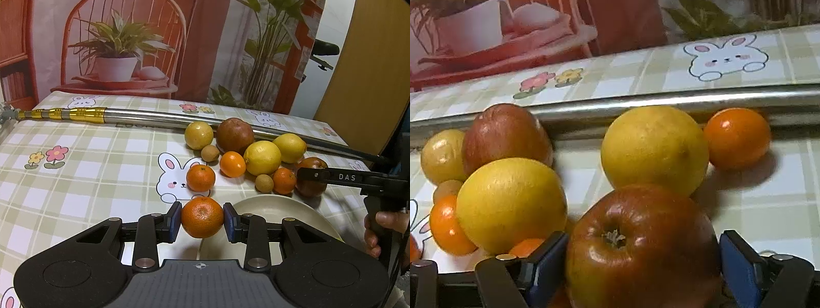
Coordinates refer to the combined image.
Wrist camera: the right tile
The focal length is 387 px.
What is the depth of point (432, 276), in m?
0.078
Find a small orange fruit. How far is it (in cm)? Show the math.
Position in the image: (737, 137)
Edge pixels: (731, 108), (745, 168)
Size in the image = sqrt((745 - 731)^2 + (168 - 108)^2) = 62 px
Actual size: about 3.4 cm
Depth = focal length * actual size / size in the image = 387 * 3.4 / 62 = 21.2 cm
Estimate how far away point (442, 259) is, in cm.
22.6
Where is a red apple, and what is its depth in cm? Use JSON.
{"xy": [642, 260], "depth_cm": 11.3}
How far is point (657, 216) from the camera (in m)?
0.120
